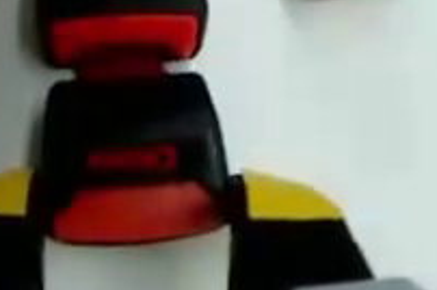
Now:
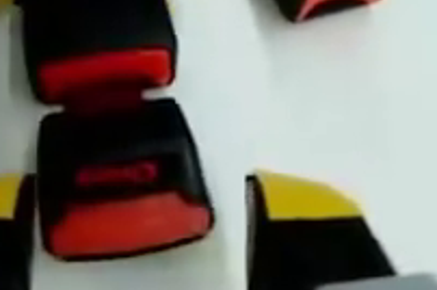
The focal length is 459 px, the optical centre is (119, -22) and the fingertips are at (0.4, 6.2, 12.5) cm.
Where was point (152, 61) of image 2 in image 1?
[178, 28]
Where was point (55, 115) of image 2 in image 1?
[66, 83]
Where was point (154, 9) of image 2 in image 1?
out of view
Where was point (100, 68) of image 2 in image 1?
[119, 32]
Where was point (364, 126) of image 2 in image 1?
[387, 111]
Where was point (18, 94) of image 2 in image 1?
[26, 56]
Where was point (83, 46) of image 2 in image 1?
[101, 8]
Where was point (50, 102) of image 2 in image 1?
[62, 67]
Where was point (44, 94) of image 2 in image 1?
[55, 57]
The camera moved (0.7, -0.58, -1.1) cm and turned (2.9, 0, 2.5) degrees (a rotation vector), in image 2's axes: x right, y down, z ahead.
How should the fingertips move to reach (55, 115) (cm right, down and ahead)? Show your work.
Same point in image 1: (66, 83)
Lens distortion: too large to triangulate
Estimated depth ≈ 13.9 cm
Right of the camera ≈ -2.0 cm
Down from the camera ≈ 4.3 cm
From the fingertips = (right, down, depth) - fingertips = (-2.0, 4.3, 13.9) - (0.4, 6.2, 12.5) = (-2.4, -1.9, 1.4) cm
If I closed now, would that point be between the fingertips? no
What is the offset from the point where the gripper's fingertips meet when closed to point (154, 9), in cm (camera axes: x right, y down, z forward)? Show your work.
Same point in image 1: out of view, so can't triangulate
Estimated depth ≈ 15.4 cm
Right of the camera = (x - centre x) * depth / focal length = (154 - 119) * 15.4 / 459 = 1.2 cm
Down from the camera = (y - centre y) * depth / focal length = (9 - (-22)) * 15.4 / 459 = 1.0 cm
From the fingertips = (right, down, depth) - fingertips = (1.2, 1.0, 15.4) - (0.4, 6.2, 12.5) = (0.8, -5.2, 2.9) cm
If I closed now, would that point be between the fingertips? no
